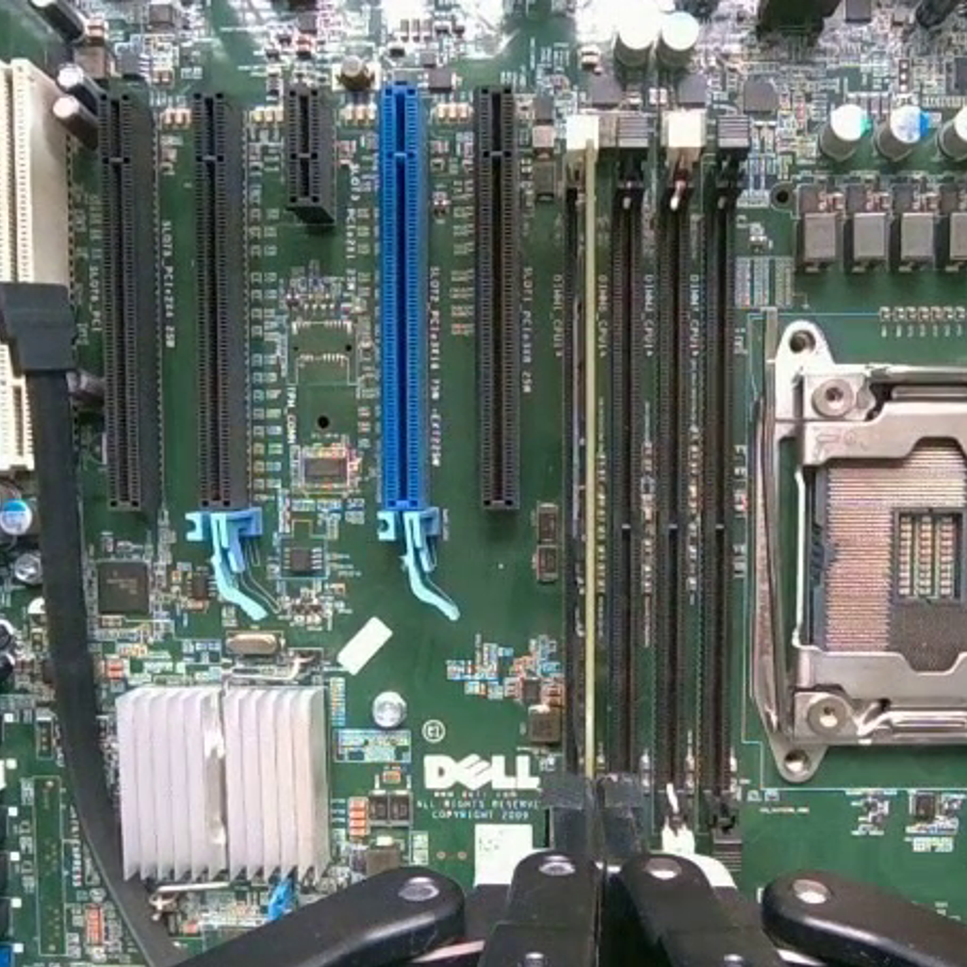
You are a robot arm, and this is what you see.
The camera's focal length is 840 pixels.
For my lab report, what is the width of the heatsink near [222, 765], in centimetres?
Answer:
The heatsink near [222, 765]: about 4.5 centimetres.
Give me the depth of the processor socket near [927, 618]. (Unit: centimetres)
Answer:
Estimated at 18.5 centimetres.
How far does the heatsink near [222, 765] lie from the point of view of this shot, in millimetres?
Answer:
I'd estimate 186 millimetres.
